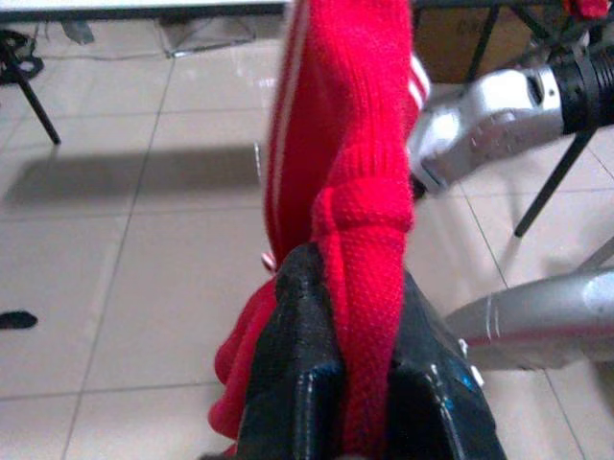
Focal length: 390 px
Question: State how much farther from the camera the spot at pixel x=521, y=211 is than the spot at pixel x=456, y=357. [cm] No need to be exact.
Answer: approx. 116cm

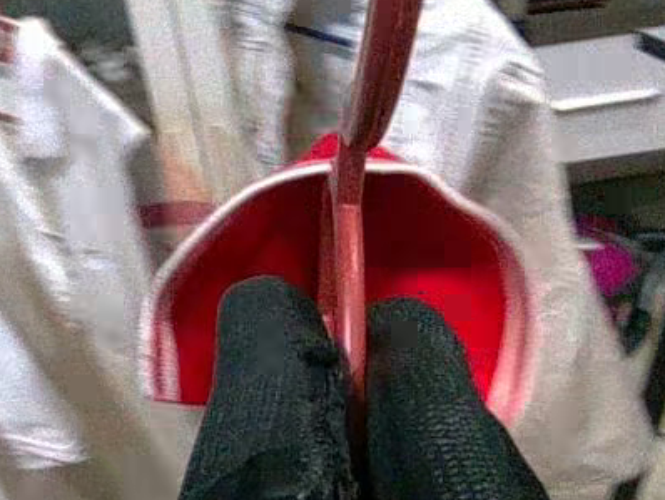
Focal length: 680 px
Question: State how much farther from the camera the spot at pixel x=91, y=261 is than the spot at pixel x=378, y=308. [cm] No need to be exact.
Answer: approx. 41cm

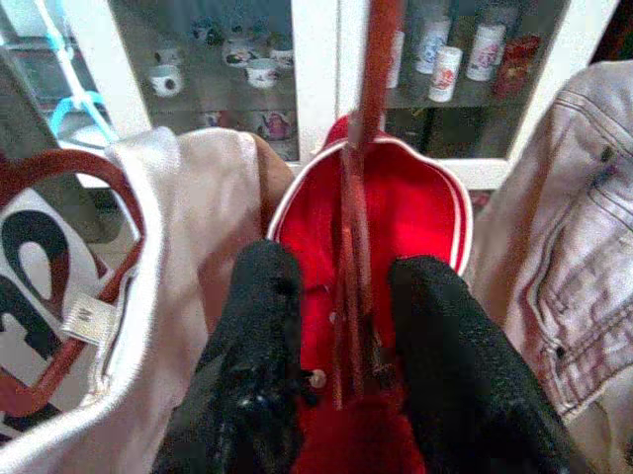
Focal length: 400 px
Question: State how much farther from the camera the spot at pixel x=327, y=64 is than the spot at pixel x=318, y=165. [cm] No need to be exact.
Answer: approx. 39cm

